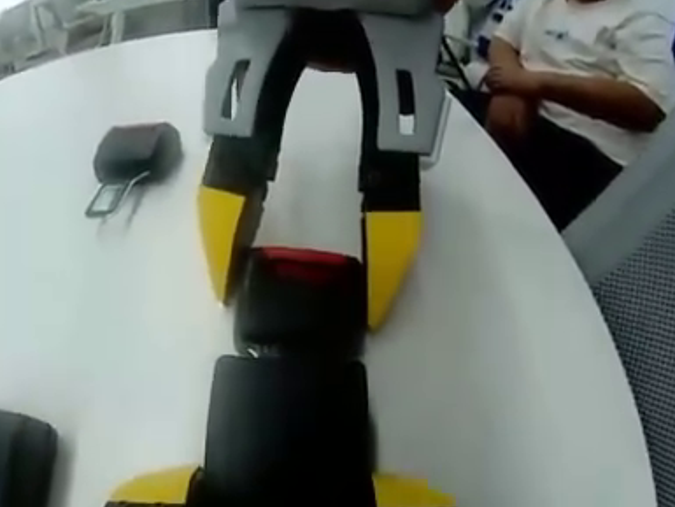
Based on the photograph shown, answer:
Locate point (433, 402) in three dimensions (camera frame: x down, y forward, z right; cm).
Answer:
(6.0, 14.1, 4.2)

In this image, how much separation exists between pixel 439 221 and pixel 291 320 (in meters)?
0.123

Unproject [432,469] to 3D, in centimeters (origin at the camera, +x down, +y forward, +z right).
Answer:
(8.0, 12.2, 4.0)

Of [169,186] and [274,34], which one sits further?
[169,186]

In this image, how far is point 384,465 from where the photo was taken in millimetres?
121

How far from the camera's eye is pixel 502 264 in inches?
8.00

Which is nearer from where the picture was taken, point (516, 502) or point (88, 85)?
point (516, 502)

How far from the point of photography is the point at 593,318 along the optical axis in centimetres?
18.7

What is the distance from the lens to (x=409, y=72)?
0.135m

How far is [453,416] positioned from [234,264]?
0.369ft

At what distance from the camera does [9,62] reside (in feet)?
7.432

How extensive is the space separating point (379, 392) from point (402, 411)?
1.2 cm

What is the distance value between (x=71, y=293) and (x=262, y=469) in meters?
0.136

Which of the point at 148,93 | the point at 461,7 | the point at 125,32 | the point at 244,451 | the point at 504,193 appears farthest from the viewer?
the point at 125,32

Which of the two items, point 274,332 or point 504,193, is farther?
point 504,193

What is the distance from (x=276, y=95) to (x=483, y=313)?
14.1 centimetres

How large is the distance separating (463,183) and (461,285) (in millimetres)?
97

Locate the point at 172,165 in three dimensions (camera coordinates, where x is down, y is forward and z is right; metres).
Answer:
(-0.062, 0.229, -0.108)

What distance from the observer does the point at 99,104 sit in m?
0.300

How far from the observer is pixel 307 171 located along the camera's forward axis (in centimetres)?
23.7

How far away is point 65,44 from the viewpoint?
5.497ft

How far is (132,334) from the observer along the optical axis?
14.2 cm

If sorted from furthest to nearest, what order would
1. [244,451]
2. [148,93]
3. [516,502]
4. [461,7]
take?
[461,7], [148,93], [516,502], [244,451]
